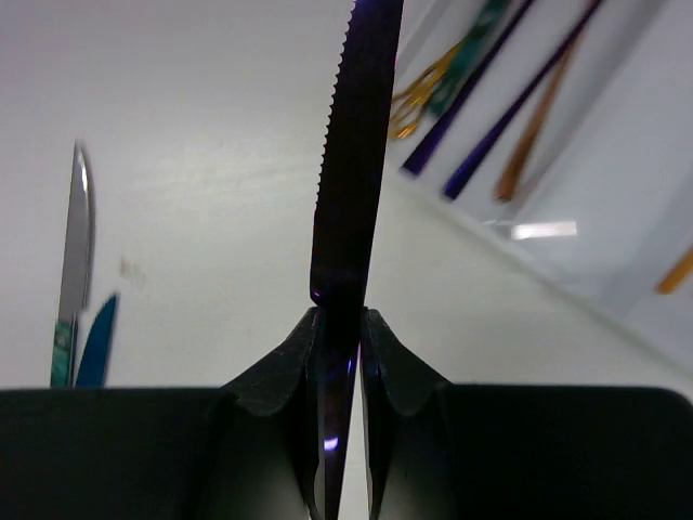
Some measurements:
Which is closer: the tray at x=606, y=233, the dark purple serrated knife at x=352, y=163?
dark purple serrated knife
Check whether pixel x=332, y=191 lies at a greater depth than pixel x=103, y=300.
No.
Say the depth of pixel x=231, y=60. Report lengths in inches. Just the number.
10.4
